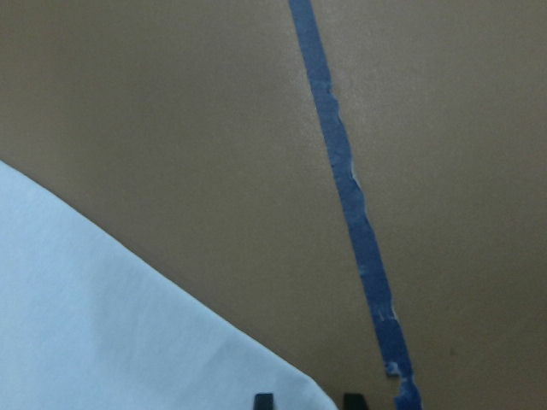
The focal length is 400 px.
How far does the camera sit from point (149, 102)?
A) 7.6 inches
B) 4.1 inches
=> A
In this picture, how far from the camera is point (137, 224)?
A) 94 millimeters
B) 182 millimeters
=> B
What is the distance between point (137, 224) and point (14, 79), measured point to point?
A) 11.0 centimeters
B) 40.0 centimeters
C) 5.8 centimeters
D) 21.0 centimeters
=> A
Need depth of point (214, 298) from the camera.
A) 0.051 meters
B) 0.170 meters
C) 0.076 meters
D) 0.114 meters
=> B
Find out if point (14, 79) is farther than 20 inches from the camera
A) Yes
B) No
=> B
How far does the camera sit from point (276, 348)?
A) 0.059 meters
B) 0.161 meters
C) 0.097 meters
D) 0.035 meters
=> B
